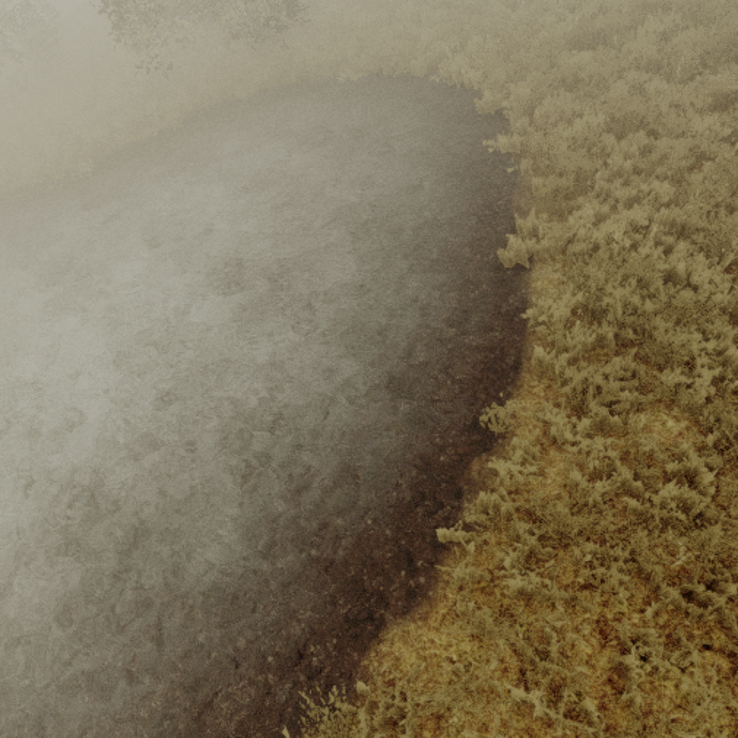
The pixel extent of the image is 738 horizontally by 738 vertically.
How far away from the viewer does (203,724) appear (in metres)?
4.25

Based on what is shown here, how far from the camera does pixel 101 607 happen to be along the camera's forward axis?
17.4 feet

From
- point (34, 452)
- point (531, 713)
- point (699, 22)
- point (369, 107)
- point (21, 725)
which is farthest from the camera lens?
point (369, 107)

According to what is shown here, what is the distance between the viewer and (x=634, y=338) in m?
5.42

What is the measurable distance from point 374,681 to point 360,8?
19355 millimetres

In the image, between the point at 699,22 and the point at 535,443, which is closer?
the point at 535,443

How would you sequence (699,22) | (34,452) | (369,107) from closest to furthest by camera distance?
1. (34,452)
2. (699,22)
3. (369,107)

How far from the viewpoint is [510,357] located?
618 cm

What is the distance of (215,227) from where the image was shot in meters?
10.4

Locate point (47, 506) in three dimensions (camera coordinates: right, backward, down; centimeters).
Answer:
(-470, -651, 201)

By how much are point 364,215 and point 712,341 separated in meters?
6.12

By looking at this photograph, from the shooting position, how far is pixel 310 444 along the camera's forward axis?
608cm

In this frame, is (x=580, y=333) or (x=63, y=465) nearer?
(x=580, y=333)

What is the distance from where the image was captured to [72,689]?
15.6ft

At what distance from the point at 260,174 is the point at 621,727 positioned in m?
11.7

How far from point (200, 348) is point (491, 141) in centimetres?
692

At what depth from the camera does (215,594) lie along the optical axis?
16.6 feet

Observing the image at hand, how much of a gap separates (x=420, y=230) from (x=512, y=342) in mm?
3109

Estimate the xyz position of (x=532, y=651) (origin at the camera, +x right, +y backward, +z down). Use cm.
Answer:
(144, -406, 250)

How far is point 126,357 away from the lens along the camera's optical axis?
8.27m

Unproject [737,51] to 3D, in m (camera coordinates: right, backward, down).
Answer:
(6.24, -8.60, -5.36)

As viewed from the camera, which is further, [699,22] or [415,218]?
[699,22]

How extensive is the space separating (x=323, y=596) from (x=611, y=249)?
229 inches
